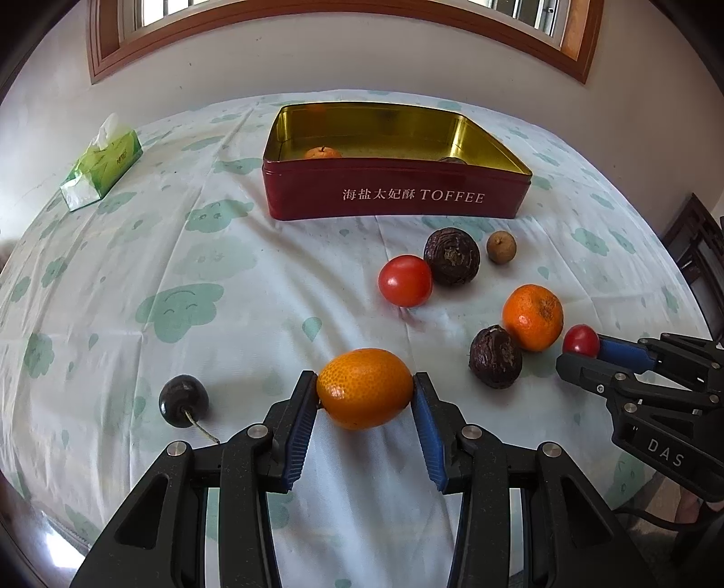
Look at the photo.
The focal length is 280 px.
To move the view from the smooth oval orange kumquat-like fruit near x=364, y=387 over to the dark stemmed cherry near x=183, y=400, should the camera pan left or right?
Answer: Left
Suppose the dark stemmed cherry near x=183, y=400 gets towed away from the smooth oval orange kumquat-like fruit near x=364, y=387. Which side of the dark stemmed cherry near x=183, y=400 is at the back, left or right?
Answer: Right
